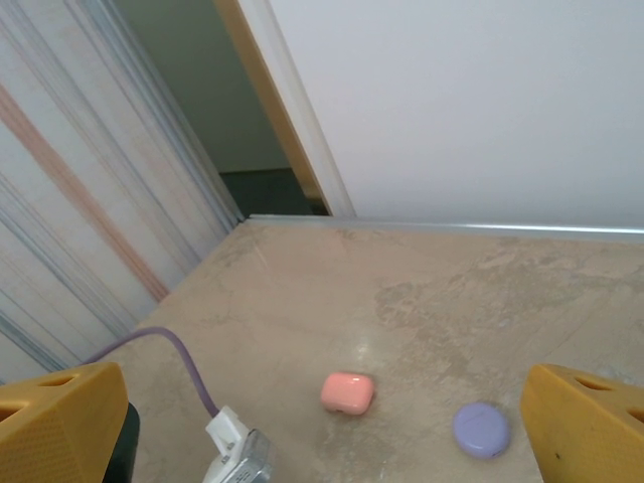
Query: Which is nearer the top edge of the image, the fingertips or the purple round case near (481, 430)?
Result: the fingertips
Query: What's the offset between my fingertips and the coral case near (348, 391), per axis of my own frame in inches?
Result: 1.1 to the right, 11.0 down, 9.9 forward
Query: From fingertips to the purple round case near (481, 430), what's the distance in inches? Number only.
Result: 13.2
